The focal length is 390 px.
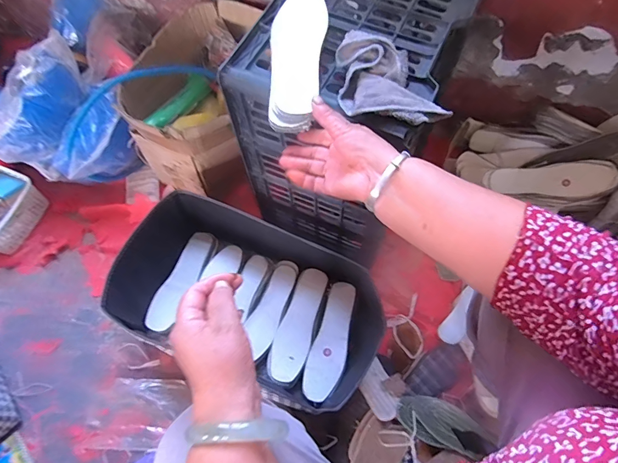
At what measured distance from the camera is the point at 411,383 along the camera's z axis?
2.497 feet

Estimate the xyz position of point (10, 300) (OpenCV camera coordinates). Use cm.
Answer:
(-68.6, 15.8, 89.9)

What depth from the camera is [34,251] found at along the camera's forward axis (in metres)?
0.945

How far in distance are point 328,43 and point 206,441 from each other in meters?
0.509

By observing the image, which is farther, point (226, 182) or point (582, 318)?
point (226, 182)

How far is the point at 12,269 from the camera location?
93.3 cm

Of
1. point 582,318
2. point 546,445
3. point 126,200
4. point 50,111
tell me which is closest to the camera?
point 546,445

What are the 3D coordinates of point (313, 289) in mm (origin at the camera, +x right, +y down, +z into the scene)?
(9, 123, 824)

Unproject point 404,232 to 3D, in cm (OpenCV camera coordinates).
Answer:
(9.3, 0.1, 38.0)

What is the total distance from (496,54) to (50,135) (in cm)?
96.0

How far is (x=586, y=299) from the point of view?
0.297 m

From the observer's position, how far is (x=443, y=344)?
79.9cm

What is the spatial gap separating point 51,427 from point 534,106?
4.035 ft

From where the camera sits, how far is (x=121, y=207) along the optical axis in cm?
96.2

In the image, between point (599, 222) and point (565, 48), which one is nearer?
point (565, 48)

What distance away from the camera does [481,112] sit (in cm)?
97.5

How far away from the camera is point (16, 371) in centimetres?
81.2

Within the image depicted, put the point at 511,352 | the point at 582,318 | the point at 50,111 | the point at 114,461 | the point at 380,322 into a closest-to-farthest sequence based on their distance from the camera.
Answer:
the point at 582,318
the point at 511,352
the point at 380,322
the point at 114,461
the point at 50,111

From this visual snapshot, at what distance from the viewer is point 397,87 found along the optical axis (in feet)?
1.552

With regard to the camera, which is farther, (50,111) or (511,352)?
(50,111)

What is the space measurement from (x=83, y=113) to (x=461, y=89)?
87.3cm

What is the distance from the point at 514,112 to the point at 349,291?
0.586 metres

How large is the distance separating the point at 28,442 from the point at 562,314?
941 millimetres
